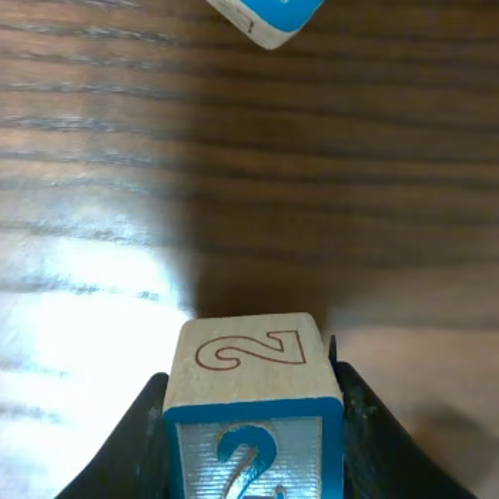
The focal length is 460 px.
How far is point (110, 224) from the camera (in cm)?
10.6
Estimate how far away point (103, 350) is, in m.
0.12
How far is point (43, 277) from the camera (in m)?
0.11
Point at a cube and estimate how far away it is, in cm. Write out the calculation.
Position in the image: (253, 405)
Edge pixels: (164, 406), (342, 406)
Size in the image = 342 - 164 = 178 px
Actual size ~ 2.9 cm
Distance from the camera = focal length * actual size / size in the image = 460 * 2.9 / 178 = 7.5 cm
